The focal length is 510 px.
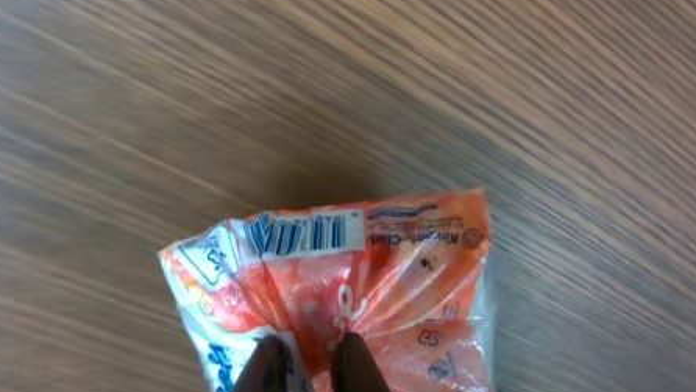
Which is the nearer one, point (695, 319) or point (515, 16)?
point (515, 16)

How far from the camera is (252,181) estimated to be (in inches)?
5.21

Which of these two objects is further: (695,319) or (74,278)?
(695,319)

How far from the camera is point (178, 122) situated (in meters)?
0.124

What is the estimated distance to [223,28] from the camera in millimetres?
122

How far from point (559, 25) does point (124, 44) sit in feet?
0.388

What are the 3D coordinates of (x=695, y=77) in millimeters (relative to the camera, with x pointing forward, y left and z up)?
(164, -109, 37)

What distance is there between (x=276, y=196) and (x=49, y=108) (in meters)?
0.059

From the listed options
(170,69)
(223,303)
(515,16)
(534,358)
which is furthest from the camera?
(534,358)

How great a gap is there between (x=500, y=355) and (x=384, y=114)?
3.51 inches

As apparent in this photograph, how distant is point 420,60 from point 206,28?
57mm

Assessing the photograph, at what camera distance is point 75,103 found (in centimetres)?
11.6

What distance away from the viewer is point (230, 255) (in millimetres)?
97

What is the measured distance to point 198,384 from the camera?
142mm

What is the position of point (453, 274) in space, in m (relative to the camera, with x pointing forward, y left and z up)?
(0.105, -0.021, -0.016)

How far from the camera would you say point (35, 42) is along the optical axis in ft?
0.363

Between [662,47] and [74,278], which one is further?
[662,47]

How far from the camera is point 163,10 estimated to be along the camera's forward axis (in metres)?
0.117

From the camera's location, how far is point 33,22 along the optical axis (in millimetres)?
110

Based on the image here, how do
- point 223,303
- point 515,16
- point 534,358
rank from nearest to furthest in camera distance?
point 223,303
point 515,16
point 534,358

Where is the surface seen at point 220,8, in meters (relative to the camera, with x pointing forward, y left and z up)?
(0.120, 0.031, 0.046)

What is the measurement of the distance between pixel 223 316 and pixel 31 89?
0.232 ft

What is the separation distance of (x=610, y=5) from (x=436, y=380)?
118 millimetres
